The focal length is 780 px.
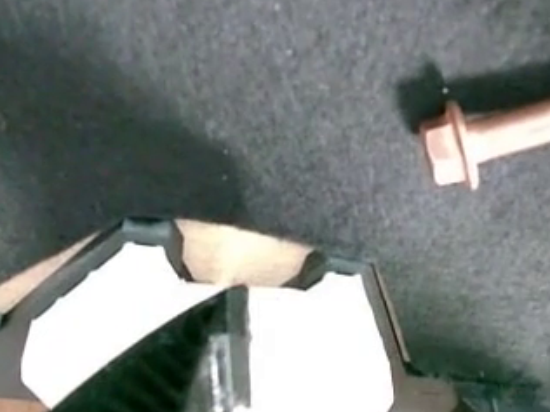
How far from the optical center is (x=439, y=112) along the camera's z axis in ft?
0.588

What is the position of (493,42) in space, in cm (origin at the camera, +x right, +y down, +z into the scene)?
(4.7, -3.5, 16.5)

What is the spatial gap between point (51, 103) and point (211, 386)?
3.58 inches

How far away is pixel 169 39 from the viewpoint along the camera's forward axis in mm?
171

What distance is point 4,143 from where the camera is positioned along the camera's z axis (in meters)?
0.192

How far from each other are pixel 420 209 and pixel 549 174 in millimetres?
33

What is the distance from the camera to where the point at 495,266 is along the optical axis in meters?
0.215

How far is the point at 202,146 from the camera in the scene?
7.48 inches

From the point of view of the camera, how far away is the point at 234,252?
8.41 inches

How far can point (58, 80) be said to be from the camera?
0.179 m

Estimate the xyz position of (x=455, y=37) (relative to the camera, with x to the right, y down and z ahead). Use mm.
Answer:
(38, -36, 165)

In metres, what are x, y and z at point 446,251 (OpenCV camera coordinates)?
(0.047, 0.012, 0.212)

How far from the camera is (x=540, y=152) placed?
18.9cm

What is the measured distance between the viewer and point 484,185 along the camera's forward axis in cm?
19.5

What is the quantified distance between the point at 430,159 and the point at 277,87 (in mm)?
39

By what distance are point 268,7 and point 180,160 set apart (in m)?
0.047

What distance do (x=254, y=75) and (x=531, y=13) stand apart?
0.061m
